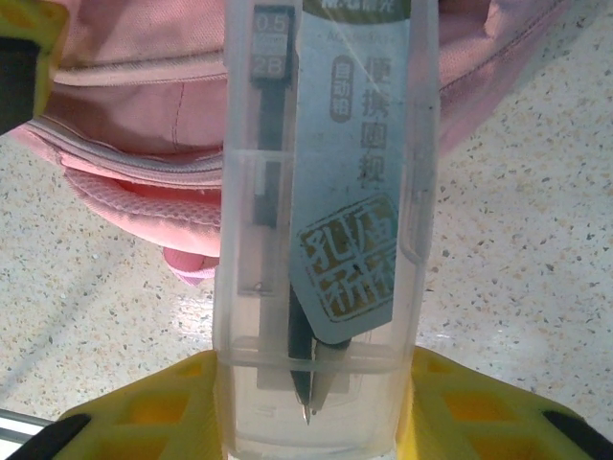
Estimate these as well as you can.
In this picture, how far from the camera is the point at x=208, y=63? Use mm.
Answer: around 138 mm
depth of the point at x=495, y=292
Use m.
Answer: around 0.19 m
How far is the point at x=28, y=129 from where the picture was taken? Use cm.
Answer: around 16 cm
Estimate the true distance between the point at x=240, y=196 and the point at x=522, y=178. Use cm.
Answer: around 16 cm
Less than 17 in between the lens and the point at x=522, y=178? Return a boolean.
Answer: true
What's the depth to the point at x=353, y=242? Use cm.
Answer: around 7 cm
